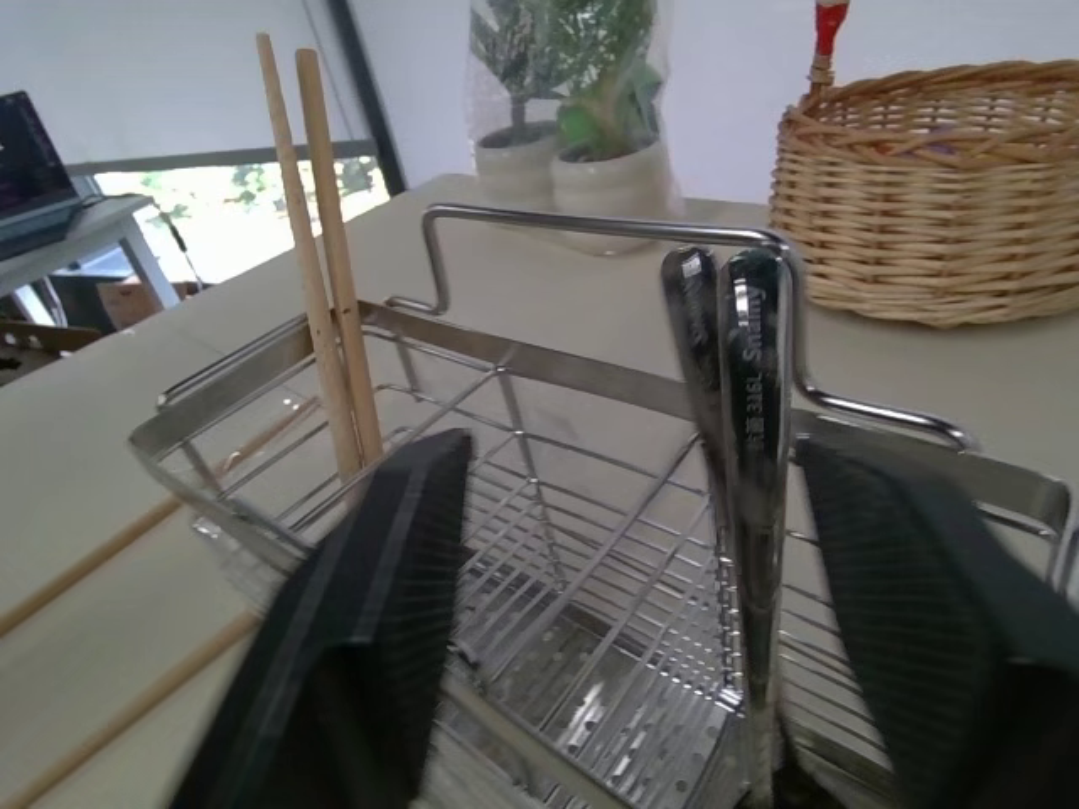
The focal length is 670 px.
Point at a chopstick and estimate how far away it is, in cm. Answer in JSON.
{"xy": [346, 447], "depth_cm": 21.5}
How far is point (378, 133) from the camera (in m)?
1.105
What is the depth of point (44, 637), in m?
0.314
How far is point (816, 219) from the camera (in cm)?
36.7
